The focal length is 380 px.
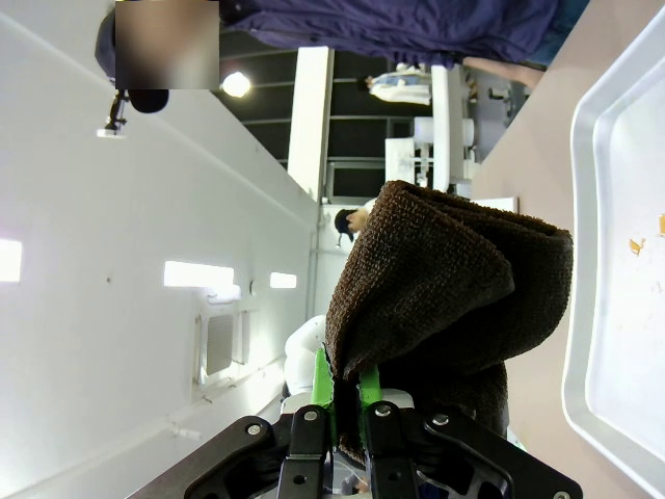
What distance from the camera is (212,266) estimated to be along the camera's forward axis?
10.057 ft

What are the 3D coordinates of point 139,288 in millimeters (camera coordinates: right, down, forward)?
(-1186, 194, 2136)

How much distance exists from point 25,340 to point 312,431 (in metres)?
1.816

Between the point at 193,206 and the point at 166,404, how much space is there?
4.832 ft

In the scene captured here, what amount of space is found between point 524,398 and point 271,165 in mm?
4131

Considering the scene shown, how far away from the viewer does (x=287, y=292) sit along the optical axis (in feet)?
16.388

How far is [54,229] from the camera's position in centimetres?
146.2

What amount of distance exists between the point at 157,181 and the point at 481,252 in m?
2.537

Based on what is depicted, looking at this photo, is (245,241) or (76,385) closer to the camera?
(76,385)

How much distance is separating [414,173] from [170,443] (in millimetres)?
4476

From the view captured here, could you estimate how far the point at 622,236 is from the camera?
300 millimetres

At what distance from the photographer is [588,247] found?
1.171 ft

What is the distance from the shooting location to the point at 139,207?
2126mm

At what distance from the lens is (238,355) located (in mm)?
3541

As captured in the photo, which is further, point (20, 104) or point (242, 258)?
point (242, 258)

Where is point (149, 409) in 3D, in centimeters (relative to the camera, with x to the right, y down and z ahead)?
(-119.9, 99.4, 215.5)

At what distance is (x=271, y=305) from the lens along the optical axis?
4.478m

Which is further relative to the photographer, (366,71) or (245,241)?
(366,71)

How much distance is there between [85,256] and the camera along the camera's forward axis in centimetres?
167.7

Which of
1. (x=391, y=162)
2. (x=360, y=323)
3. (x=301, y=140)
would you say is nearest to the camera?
(x=360, y=323)

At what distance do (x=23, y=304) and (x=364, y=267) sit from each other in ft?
5.914

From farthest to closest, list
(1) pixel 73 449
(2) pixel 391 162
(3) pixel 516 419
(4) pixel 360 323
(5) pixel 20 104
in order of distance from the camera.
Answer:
(2) pixel 391 162 → (1) pixel 73 449 → (5) pixel 20 104 → (3) pixel 516 419 → (4) pixel 360 323

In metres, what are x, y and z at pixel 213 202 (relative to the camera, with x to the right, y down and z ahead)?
(-0.990, -0.455, 3.047)
